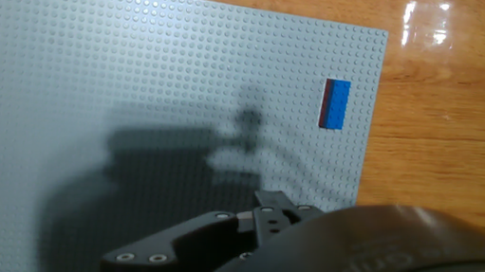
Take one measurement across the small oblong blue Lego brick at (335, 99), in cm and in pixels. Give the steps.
Actual size ≈ 4.6 cm
Edges: (331, 128), (339, 81)
Size in pixels = sqrt((339 - 331)^2 + (128 - 81)^2) = 48 px
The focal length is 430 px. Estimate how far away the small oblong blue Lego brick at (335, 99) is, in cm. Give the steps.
Distance from the camera = focal length * actual size / size in pixels = 430 * 4.6 / 48 = 41.2 cm
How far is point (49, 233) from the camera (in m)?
0.412
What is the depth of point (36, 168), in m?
0.404
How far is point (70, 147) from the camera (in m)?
0.406
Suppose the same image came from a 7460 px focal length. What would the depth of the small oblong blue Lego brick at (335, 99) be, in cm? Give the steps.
Distance from the camera = focal length * actual size / size in pixels = 7460 * 4.6 / 48 = 714.9 cm
